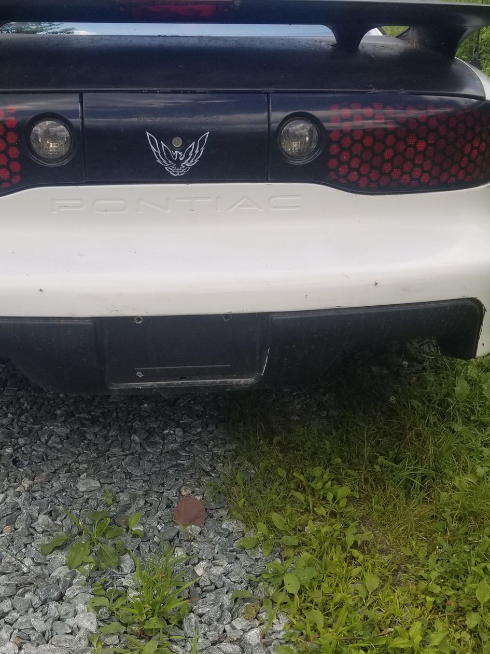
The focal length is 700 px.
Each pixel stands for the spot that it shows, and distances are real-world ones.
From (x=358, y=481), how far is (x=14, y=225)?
127 cm

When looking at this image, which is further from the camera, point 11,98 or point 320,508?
point 320,508

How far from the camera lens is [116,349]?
1674 mm

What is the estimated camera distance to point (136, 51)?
1701mm

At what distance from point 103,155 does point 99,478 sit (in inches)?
41.9

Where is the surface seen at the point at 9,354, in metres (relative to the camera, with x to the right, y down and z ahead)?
(-0.58, 0.07, 1.67)

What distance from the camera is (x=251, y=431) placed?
7.78 feet

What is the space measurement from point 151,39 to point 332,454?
1.35 m

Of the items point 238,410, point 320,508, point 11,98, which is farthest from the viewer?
point 238,410

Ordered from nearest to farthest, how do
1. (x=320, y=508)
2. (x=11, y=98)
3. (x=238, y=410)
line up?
(x=11, y=98) → (x=320, y=508) → (x=238, y=410)

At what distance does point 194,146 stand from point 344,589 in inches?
45.6

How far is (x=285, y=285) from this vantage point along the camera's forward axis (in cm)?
168

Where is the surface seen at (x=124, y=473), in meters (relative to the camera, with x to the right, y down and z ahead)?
(-0.39, 0.47, 2.22)

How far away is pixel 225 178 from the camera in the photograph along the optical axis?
1.67 m

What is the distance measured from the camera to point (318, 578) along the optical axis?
5.92 feet

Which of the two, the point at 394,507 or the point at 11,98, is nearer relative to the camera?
the point at 11,98

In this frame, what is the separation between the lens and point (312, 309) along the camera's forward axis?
1722 millimetres

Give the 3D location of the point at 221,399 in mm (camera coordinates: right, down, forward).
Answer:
(-92, 276, 2621)

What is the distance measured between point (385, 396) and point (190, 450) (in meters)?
0.76

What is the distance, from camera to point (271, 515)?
198 cm

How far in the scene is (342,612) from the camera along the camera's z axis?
5.48 ft

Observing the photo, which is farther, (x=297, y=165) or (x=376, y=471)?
(x=376, y=471)

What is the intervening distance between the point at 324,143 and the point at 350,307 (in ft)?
1.32
